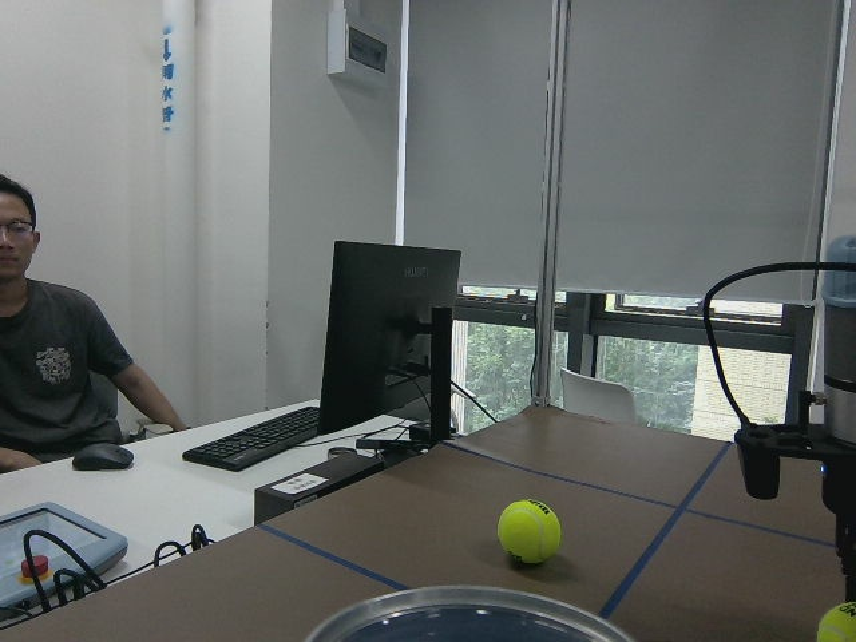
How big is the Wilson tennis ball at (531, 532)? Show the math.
True size ≈ 6.8 cm
Edge pixels: (506, 507), (553, 554)
Size in the image = √((553 - 506)² + (554 - 507)²) = 66 px
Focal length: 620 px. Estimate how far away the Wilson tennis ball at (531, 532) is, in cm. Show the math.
Distance from the camera = focal length · true size / size in the image = 620 · 6.8 / 66 = 63.9 cm
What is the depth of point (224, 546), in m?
0.69
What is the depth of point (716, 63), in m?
2.27
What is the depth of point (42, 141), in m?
2.24
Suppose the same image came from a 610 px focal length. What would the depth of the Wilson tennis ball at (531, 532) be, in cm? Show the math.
Distance from the camera = focal length · true size / size in the image = 610 · 6.8 / 66 = 62.8 cm
